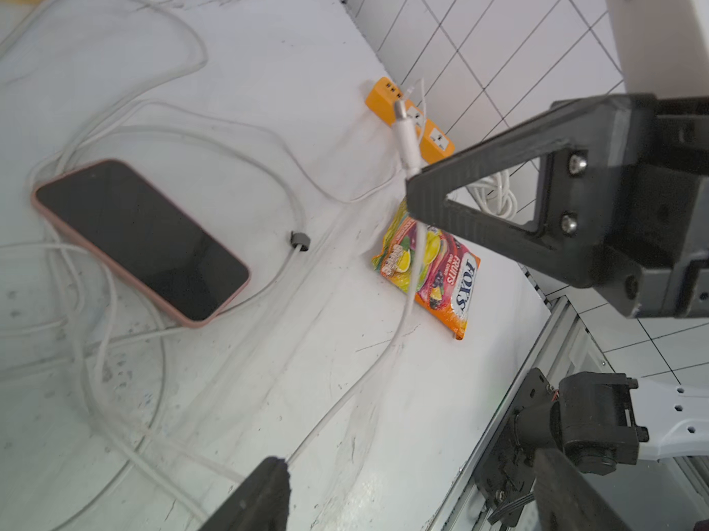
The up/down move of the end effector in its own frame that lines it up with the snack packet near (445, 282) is 120 mm down.
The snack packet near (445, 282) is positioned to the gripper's right.
